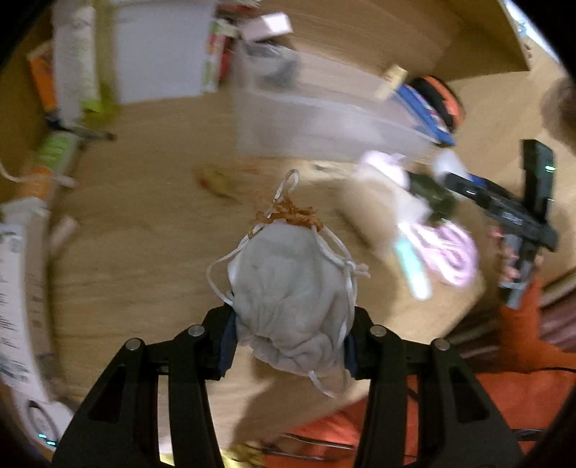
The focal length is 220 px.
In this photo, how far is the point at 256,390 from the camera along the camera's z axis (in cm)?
13.0

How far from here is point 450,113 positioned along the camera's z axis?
0.34 m

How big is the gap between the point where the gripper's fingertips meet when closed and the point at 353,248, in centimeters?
10.1

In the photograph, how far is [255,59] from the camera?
233mm

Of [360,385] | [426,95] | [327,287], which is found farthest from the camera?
[426,95]

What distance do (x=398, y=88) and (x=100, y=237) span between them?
59.6cm

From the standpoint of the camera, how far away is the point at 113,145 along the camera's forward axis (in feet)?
0.58

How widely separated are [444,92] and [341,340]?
55.4 centimetres

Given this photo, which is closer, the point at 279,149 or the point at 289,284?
the point at 289,284

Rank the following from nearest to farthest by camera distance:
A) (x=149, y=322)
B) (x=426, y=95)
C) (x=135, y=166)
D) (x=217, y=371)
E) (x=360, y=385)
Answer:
(x=217, y=371), (x=149, y=322), (x=360, y=385), (x=135, y=166), (x=426, y=95)

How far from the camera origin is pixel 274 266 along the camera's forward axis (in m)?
0.10

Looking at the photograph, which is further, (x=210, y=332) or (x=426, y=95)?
(x=426, y=95)

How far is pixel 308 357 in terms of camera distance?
0.268 ft

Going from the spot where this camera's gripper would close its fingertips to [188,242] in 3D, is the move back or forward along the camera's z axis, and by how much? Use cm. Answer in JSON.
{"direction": "forward", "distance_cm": 3.3}

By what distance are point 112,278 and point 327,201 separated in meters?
0.21

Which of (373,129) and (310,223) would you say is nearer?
(310,223)

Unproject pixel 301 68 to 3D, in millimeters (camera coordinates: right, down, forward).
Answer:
(19, -241, 260)

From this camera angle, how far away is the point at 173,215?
169 mm

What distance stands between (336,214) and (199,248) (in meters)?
0.14

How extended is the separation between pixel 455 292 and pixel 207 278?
295mm

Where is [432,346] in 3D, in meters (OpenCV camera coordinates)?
(0.054, 0.043, 0.063)

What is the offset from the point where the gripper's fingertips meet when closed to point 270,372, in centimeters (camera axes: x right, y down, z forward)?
(-1.3, 6.8, 0.8)

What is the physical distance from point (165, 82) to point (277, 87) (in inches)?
6.66

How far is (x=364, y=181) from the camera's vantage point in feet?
0.58

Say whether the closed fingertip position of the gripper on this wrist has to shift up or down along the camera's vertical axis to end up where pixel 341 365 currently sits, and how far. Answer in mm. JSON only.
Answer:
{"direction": "down", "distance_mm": 23}

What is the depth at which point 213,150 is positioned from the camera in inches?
8.37

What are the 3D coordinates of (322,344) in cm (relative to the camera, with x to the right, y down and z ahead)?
(1.4, 4.5, 8.1)
